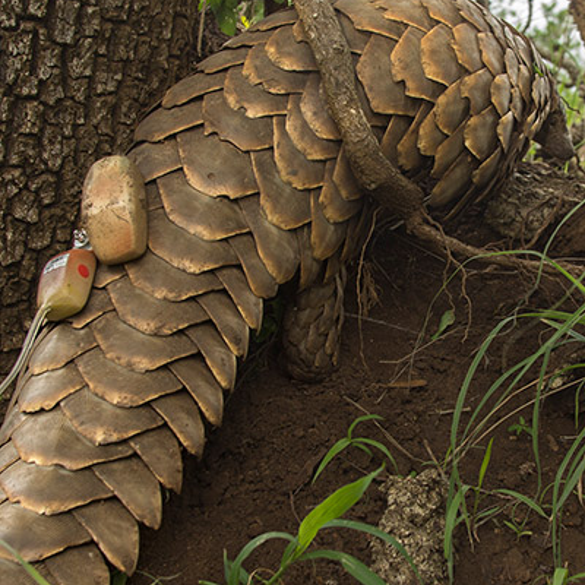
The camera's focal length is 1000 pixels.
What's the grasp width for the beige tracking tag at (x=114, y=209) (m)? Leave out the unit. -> 0.051
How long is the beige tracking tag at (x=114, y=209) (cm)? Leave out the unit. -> 8.8
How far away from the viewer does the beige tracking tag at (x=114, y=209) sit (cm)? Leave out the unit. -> 82.7
